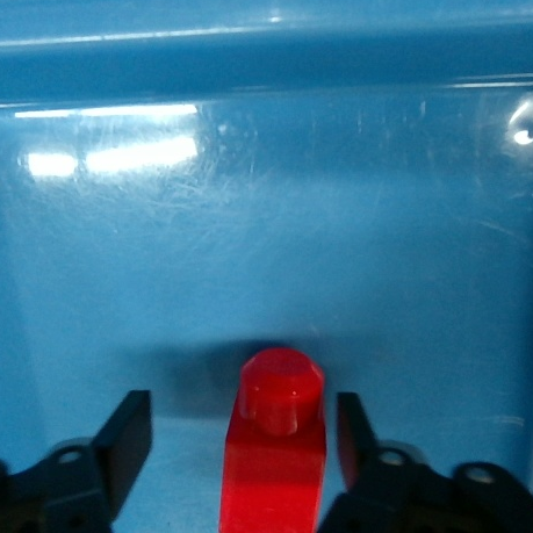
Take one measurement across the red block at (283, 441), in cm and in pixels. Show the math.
Physical span ~ 3.0 cm
Opposite edges: (225, 437), (326, 445)
Span in pixels = sqrt((326 - 225)**2 + (445 - 437)**2) = 101 px
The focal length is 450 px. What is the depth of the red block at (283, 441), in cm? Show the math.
Distance from the camera = focal length * physical span / span in pixels = 450 * 3.0 / 101 = 13.4 cm
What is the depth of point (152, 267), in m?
0.154
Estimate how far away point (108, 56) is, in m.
0.114
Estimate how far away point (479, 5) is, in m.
0.100
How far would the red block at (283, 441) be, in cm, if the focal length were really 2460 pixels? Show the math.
Distance from the camera = focal length * physical span / span in pixels = 2460 * 3.0 / 101 = 73.1 cm
